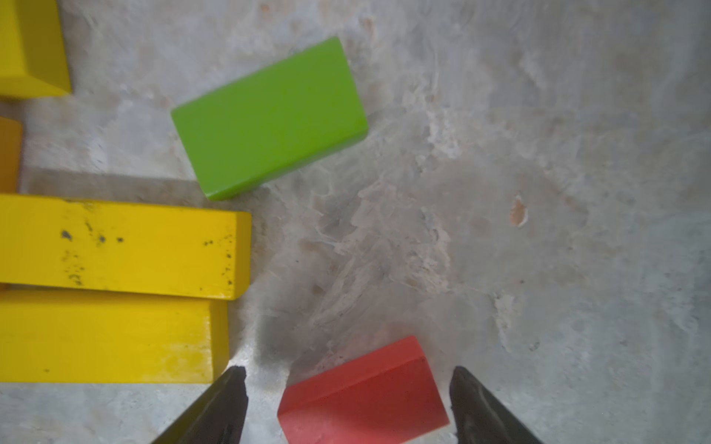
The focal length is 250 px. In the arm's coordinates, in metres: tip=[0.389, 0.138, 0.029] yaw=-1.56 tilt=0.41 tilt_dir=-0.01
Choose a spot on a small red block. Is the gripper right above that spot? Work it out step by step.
Small red block: at (364, 395)
Where the gripper would land: (346, 374)
Offset right in the picture: about 0.007 m
Offset up in the picture: about -0.005 m
Picture right, in the arm's axes = (cos(yaw), sin(yaw)) = (cos(-1.56), sin(-1.56)) = (0.011, -1.000)
Picture up, in the arm's axes = (-sin(yaw), cos(yaw)) = (1.000, 0.011)
Move = offset right * picture right + offset up * picture up = 0.007 * (0.011, -1.000) + (-0.005) * (1.000, 0.011) = (-0.005, -0.007) m
New position = tip + move = (0.389, 0.138) + (-0.005, -0.007) = (0.384, 0.131) m
Distance to move = sqrt((-0.005)^2 + (-0.007)^2) = 0.009 m
Lined up (within 0.02 m)? 0.009 < 0.02, so yes
